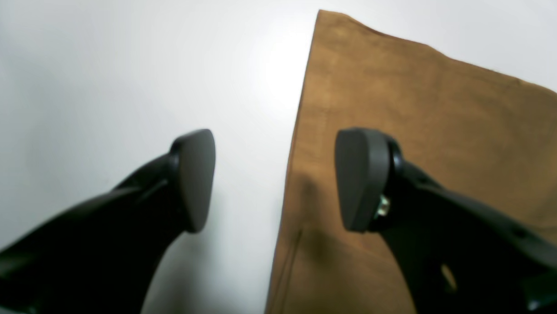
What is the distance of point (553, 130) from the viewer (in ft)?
0.575

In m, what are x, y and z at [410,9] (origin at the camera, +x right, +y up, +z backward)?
(0.097, 0.108, -0.179)

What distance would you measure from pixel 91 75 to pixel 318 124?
0.171 meters

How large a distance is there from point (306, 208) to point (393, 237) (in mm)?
96

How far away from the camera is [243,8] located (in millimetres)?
182

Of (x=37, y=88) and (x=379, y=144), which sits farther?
(x=37, y=88)

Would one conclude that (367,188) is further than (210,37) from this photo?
No

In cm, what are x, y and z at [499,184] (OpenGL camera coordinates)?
(16.0, -2.0, -17.4)

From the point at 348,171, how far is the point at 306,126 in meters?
0.088

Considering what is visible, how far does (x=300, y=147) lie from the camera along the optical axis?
0.178m

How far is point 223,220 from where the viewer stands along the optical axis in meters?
0.178

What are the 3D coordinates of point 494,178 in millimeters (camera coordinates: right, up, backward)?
(157, -16, -175)

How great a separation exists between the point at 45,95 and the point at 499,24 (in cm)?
33.9

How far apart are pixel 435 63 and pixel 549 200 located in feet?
0.425

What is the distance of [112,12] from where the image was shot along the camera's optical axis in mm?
184

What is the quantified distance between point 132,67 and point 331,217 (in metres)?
0.181

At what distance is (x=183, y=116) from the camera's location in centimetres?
18.0

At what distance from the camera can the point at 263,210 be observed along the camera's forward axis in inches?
6.99

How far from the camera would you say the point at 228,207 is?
0.178m

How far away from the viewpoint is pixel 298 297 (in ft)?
0.566

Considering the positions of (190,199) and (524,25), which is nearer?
(190,199)
